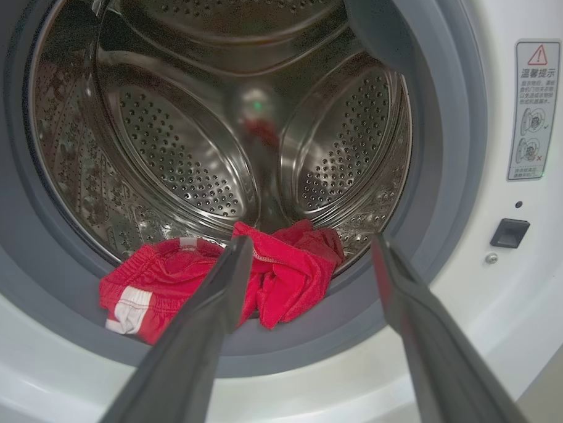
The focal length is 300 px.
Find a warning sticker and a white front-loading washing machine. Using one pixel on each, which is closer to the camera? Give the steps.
Warning sticker: pixel (537, 53), depth ≈ 15.0 cm
White front-loading washing machine: pixel (559, 149), depth ≈ 17.5 cm
Comparison: 15.0 < 17.5
Closer to the camera: warning sticker
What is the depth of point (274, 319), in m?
0.258
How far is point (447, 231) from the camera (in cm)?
19.4
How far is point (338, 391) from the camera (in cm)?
26.4
